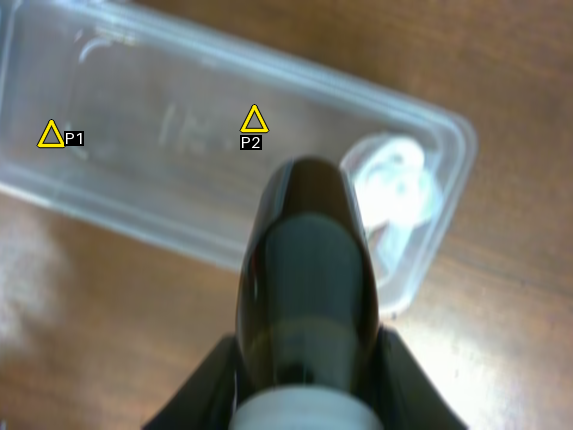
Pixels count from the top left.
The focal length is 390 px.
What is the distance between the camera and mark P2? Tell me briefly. Maybe 0.330 m.
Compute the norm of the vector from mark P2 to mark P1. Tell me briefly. Looks like 0.183 m.
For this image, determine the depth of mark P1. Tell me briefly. Estimated at 0.344 m.
